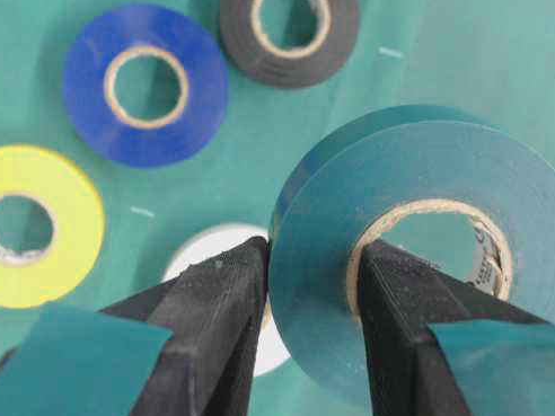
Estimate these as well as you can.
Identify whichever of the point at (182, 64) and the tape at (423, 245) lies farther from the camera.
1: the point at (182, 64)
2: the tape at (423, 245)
2
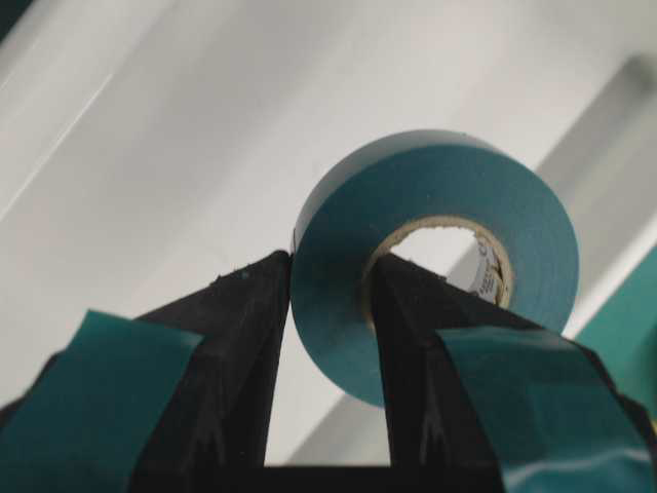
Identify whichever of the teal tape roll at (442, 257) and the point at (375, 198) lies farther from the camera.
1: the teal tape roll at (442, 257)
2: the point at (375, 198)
1
